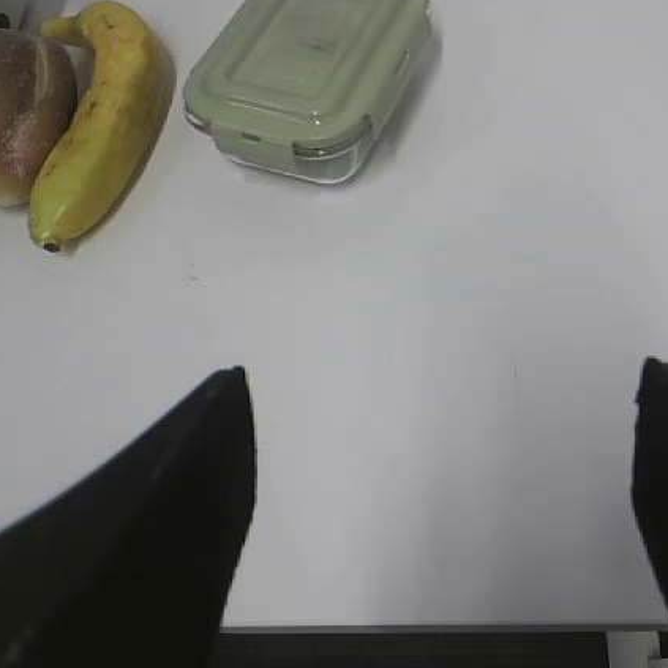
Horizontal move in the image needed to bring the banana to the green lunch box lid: right.
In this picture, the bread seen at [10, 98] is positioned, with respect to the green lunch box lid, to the left.
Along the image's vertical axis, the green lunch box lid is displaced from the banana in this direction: up.
